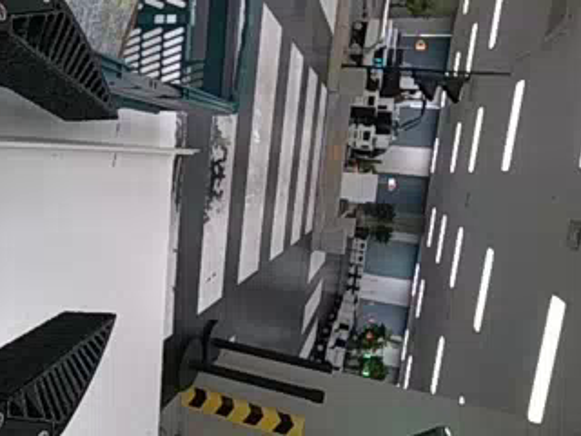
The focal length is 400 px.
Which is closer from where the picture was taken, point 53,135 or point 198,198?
point 53,135

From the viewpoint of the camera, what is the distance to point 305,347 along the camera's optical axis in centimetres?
781.2

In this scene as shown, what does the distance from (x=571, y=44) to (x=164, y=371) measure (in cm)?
496.6

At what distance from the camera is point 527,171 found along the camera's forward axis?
5.013m

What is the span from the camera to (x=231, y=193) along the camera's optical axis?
112.54 inches

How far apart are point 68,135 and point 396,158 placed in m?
13.948

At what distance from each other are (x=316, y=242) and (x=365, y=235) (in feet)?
25.040

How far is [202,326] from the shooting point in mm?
2675

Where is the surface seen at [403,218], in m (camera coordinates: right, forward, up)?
(3.799, 13.733, -0.027)

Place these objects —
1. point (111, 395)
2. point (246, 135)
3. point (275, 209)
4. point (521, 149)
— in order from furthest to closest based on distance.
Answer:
point (521, 149)
point (275, 209)
point (246, 135)
point (111, 395)

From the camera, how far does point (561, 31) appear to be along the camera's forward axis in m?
4.538

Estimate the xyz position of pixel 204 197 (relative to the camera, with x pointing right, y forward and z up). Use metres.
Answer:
(-0.540, 2.419, 0.131)

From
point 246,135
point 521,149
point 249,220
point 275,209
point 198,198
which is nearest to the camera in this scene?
point 198,198

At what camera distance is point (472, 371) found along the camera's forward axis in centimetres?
600.0

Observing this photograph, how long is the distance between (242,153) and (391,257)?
11761 millimetres

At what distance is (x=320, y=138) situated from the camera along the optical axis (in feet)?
19.935

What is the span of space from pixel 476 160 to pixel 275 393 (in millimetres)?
6768

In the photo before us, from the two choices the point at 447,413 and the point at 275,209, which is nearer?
the point at 447,413

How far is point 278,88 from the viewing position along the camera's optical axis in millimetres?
3640

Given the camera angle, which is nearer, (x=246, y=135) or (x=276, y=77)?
(x=246, y=135)

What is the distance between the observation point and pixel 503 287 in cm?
527.7

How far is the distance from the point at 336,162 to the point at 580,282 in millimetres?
4491

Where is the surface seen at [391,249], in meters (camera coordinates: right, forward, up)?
(3.429, 13.947, -1.093)
